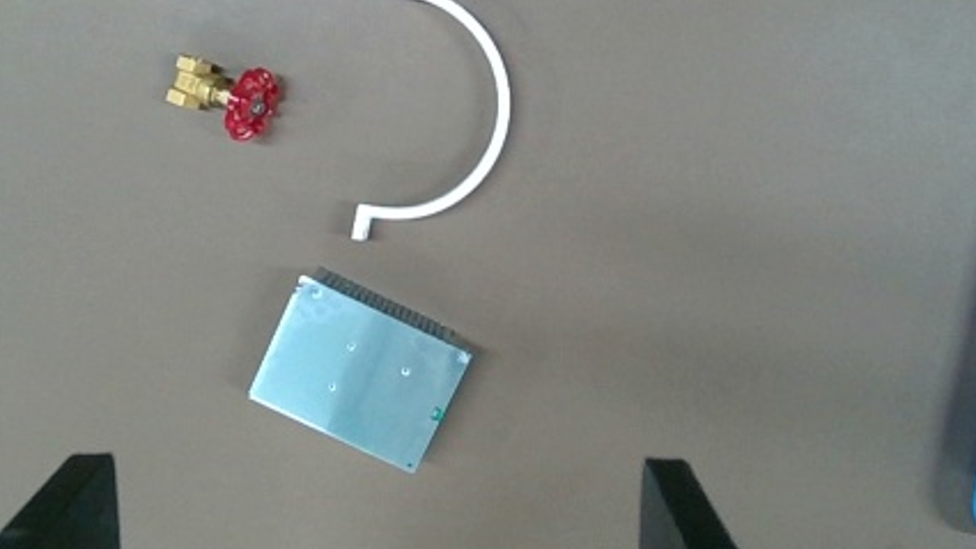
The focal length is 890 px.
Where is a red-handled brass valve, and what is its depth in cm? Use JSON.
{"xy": [251, 97], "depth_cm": 59.8}
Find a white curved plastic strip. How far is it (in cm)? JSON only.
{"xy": [368, 212], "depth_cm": 62.0}
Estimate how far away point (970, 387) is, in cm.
63.3
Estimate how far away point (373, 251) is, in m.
0.646
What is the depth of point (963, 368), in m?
0.631
